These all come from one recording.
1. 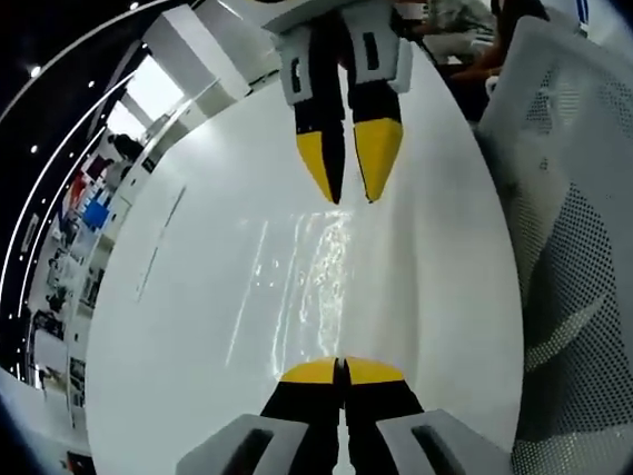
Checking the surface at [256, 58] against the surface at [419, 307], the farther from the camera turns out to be the surface at [256, 58].
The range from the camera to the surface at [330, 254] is 0.218m.
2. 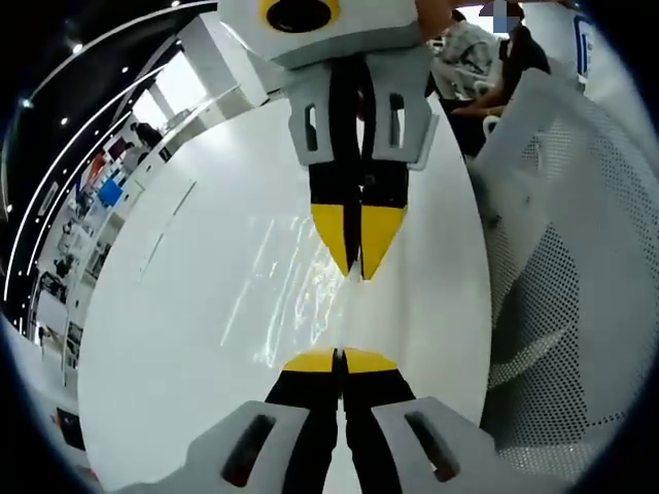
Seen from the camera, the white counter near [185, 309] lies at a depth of 0.244m.
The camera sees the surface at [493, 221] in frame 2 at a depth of 0.196m.
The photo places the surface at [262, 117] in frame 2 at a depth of 0.585m.
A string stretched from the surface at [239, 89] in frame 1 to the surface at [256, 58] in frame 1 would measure 0.719m.
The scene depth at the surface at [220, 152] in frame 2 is 0.519m.
